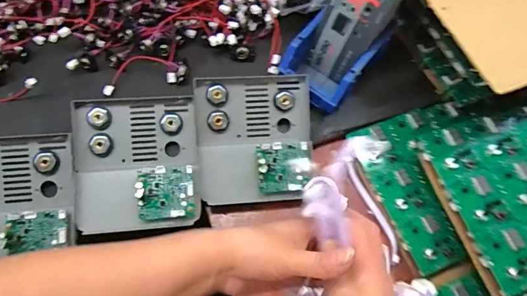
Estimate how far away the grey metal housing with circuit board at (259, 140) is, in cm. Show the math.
Opposite edges: (251, 76), (251, 203)
Physical size ≈ 17.3 cm
Apparent size = 203 - 76 = 127 px
Focal length ≈ 380 px
Distance from the camera = focal length × physical size / apparent size = 380 × 17.3 / 127 = 51.8 cm
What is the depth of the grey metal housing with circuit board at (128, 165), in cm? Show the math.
Opposite edges: (137, 98), (137, 230)
Physical size ≈ 17.3 cm
Apparent size = 230 - 98 = 132 px
Distance from the camera = focal length × physical size / apparent size = 380 × 17.3 / 132 = 49.8 cm
